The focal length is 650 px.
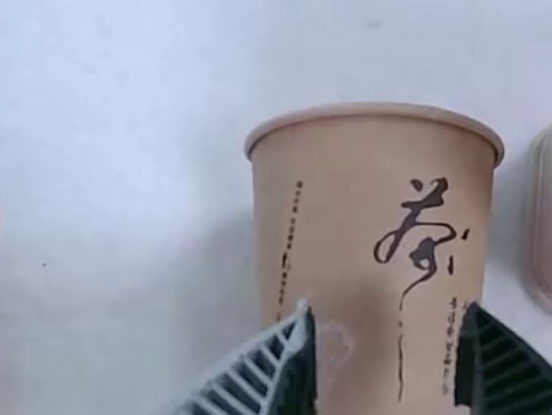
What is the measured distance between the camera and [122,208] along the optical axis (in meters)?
0.240

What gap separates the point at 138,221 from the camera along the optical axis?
0.778 ft

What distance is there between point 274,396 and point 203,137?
151 millimetres

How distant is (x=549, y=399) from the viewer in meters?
0.092

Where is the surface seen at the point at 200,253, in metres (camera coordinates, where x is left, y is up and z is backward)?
(0.026, -0.016, -0.229)

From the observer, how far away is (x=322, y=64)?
24.7 centimetres

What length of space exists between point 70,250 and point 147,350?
0.152 ft

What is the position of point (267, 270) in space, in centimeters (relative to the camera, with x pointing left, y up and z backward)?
(0.2, -1.5, -15.3)

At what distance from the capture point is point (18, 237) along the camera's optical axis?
243 millimetres

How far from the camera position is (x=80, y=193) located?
0.802ft

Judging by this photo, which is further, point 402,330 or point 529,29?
point 529,29

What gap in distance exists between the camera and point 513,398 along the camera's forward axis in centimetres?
9.4

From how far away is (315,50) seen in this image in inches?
9.83

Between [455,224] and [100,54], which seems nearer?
[455,224]

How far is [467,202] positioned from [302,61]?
12.4 cm

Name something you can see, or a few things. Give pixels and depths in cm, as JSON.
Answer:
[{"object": "upright paper cup", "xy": [373, 251], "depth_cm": 13.7}]

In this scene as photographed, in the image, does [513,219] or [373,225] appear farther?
[513,219]

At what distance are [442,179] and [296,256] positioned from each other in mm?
37
